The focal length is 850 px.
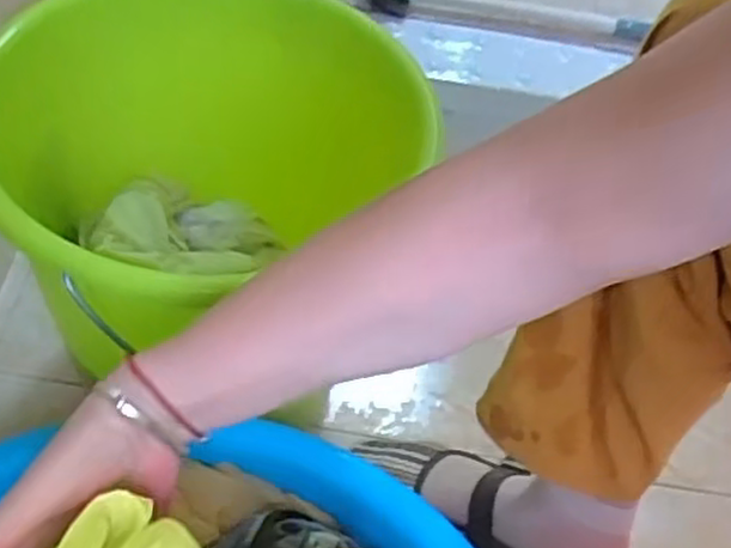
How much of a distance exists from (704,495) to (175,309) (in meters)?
0.55

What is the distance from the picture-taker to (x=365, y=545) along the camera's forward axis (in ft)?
1.86

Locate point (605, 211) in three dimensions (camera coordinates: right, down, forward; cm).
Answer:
(8.8, -2.0, 33.3)

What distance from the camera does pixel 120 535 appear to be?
1.182 feet

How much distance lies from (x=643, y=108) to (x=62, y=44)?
48.9 centimetres

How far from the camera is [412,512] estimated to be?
0.56 m

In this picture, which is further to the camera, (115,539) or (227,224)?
(227,224)

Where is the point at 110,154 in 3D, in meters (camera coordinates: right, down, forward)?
(-0.219, -0.098, 0.736)

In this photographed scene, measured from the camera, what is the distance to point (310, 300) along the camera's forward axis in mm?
382

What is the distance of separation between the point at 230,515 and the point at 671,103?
0.39 meters

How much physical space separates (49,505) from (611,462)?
1.299 feet

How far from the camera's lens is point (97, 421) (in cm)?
38.4

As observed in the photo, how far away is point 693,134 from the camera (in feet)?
0.99

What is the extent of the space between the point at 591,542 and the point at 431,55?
704 millimetres

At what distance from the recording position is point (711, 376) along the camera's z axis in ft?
1.70

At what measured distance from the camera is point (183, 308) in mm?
501

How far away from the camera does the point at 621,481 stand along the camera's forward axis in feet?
1.99

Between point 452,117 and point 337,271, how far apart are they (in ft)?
2.84

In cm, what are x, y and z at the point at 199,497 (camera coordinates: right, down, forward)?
(-11.4, 15.2, 55.3)
